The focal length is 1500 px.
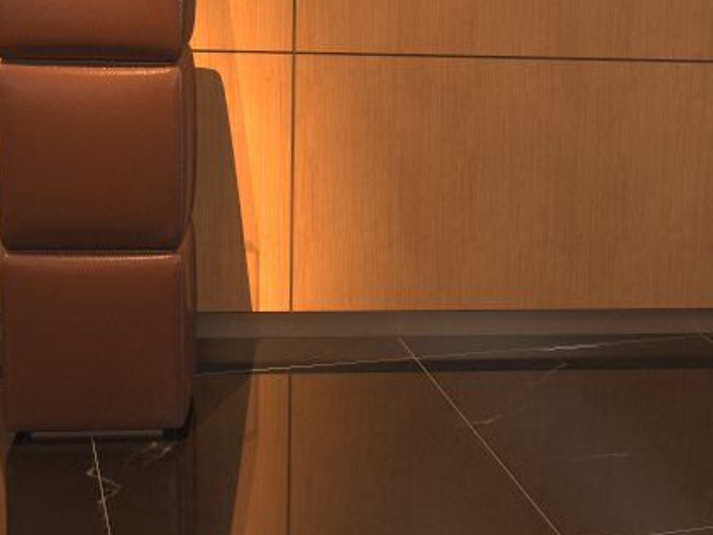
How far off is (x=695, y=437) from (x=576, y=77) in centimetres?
124

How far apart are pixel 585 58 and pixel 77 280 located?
5.71 ft

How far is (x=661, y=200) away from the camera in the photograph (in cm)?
482

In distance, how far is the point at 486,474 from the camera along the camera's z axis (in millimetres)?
3895

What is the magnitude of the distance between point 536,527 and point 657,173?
1.60 metres

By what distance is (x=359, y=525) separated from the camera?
3618 millimetres

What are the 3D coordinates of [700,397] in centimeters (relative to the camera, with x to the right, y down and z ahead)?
(102, 39, 443)

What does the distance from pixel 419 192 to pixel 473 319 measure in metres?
0.49

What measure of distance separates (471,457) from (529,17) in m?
1.45

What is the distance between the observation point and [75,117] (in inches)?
151

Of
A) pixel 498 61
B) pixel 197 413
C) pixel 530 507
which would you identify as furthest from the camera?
pixel 498 61

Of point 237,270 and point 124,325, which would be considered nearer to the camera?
point 124,325

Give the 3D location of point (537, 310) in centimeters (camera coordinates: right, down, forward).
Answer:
(60, 14, 496)

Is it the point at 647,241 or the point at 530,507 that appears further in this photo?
the point at 647,241

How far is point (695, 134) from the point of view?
4760 mm

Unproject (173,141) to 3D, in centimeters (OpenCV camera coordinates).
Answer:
(-46, -32, 388)

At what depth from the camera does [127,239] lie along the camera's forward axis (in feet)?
12.9

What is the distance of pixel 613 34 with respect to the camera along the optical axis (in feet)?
15.3

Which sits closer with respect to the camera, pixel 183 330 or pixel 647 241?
pixel 183 330

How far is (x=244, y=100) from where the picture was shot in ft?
15.3

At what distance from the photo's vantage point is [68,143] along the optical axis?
152 inches

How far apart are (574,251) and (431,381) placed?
0.69 m

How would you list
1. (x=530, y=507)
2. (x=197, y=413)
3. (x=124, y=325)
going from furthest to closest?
(x=197, y=413), (x=124, y=325), (x=530, y=507)
